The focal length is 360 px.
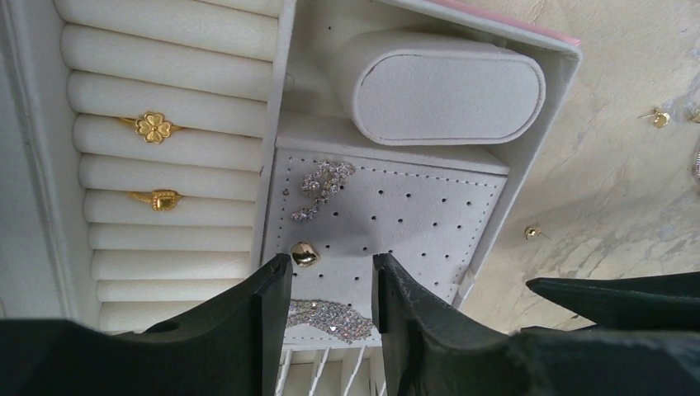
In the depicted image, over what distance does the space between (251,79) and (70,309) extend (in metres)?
0.11

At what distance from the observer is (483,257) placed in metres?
0.16

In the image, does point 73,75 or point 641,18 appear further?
point 641,18

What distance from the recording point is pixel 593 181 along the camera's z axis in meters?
0.28

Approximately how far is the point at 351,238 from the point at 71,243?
0.10m

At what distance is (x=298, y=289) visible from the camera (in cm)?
15.9

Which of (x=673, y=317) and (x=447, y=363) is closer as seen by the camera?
(x=447, y=363)

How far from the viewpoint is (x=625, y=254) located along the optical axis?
0.34 meters

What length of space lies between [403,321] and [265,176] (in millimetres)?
72

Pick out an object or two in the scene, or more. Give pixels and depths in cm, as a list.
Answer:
- white cushion (446,87): 11.6 cm
- gold heart stud (304,253): 14.9 cm

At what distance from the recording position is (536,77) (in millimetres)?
122

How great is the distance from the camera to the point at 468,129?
12.7 cm

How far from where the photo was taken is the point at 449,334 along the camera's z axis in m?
0.07

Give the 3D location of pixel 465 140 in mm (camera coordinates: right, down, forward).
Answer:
(40, -22, 129)

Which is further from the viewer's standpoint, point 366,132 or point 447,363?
point 366,132

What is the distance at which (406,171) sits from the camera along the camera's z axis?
0.457 feet

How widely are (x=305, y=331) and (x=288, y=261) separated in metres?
0.06

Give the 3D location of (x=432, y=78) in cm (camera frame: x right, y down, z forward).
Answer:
(2.5, -3.9, 11.4)
